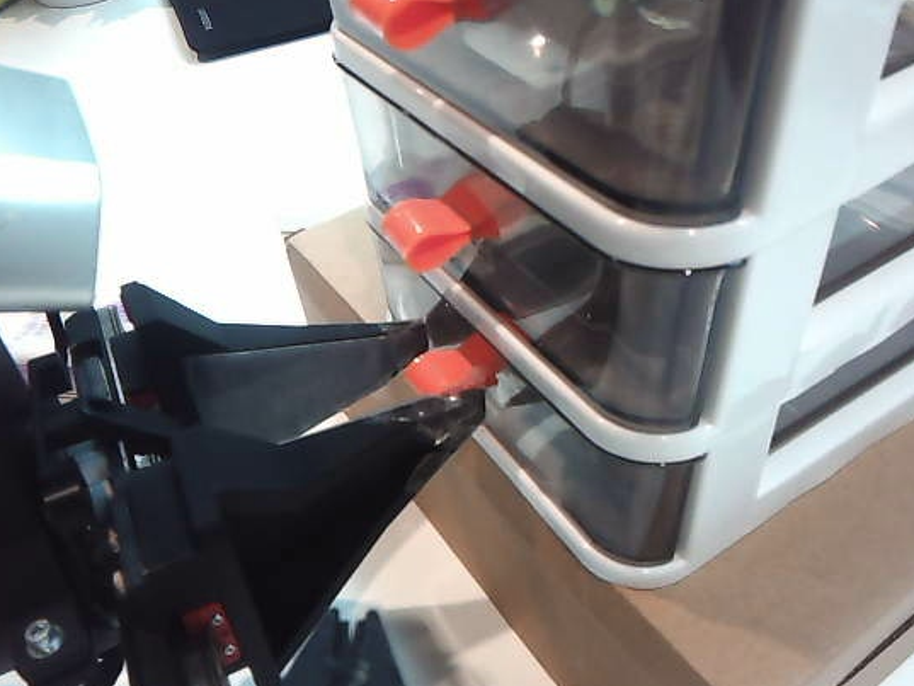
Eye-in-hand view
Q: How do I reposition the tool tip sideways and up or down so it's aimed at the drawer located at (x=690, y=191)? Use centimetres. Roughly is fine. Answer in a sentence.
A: Pointing the fingers straight at the drawer located at (x=690, y=191) calls for a shift of 5cm right and 4cm up.
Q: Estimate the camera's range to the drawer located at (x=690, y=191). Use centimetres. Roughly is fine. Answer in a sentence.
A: The distance from the camera to the drawer located at (x=690, y=191) is 12cm.
